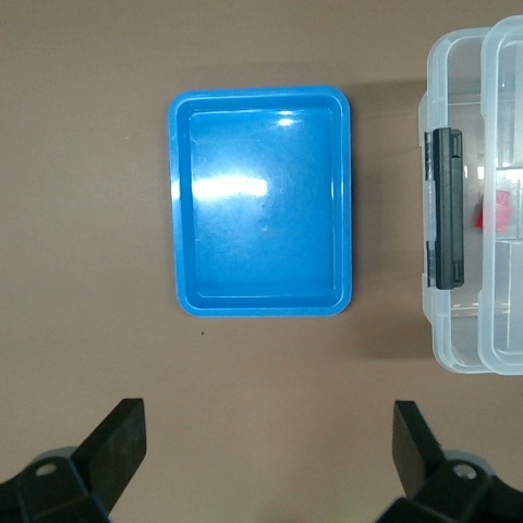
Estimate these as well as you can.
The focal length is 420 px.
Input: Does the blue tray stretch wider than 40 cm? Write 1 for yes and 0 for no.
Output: 0
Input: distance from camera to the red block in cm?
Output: It's 46.4 cm away.
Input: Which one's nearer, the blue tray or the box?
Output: The box is nearer.
